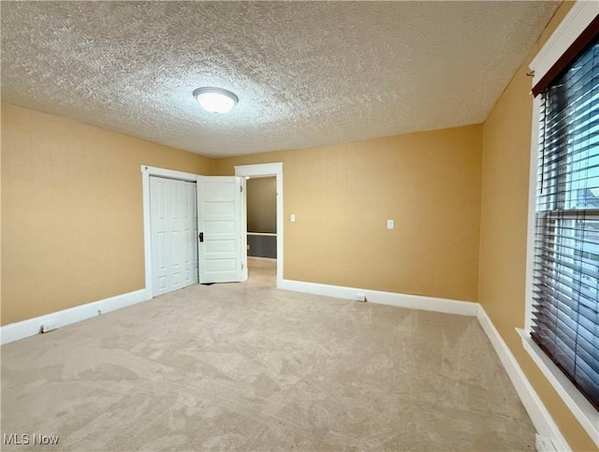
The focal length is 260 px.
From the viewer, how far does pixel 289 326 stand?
2.98m

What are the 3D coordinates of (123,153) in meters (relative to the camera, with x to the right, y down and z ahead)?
(-2.44, -1.01, 3.56)

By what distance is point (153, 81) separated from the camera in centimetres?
210

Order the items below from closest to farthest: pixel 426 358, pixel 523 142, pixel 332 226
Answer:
pixel 523 142
pixel 426 358
pixel 332 226

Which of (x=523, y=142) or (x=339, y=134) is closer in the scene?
(x=523, y=142)

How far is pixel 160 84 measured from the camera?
7.02 ft

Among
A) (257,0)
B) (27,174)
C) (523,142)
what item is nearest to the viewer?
(257,0)

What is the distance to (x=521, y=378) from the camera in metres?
1.78

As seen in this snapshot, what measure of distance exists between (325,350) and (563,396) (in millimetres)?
1638

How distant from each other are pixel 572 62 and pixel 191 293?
184 inches

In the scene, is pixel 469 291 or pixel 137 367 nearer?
pixel 137 367

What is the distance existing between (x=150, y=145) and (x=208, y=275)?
7.79 feet

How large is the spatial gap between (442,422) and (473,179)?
2.72 m

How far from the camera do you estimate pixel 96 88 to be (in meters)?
2.22

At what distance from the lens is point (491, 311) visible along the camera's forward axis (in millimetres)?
2615

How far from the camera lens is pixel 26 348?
2.46 meters

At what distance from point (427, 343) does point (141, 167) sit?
4.29 metres

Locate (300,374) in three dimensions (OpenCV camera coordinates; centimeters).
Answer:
(1, 120, 208)

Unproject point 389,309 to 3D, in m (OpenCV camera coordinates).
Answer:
(1.23, 1.14, 3.51)

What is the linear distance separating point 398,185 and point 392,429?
112 inches

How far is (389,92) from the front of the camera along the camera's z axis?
7.58 ft

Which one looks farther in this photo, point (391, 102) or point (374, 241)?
point (374, 241)

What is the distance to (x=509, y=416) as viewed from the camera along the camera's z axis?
163 centimetres
